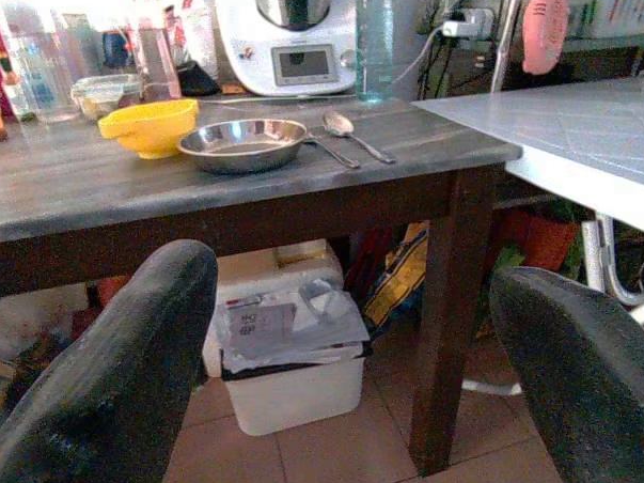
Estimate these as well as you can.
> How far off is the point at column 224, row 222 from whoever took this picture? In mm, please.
It's roughly 481 millimeters from the lens.
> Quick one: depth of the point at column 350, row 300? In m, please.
Roughly 1.014 meters from the viewpoint.
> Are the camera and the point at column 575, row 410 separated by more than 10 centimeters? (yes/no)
no
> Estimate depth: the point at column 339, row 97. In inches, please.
It's about 33.6 inches away.
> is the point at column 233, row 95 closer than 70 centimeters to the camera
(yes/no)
no
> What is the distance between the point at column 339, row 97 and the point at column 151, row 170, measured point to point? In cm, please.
Approximately 44.8 centimeters.
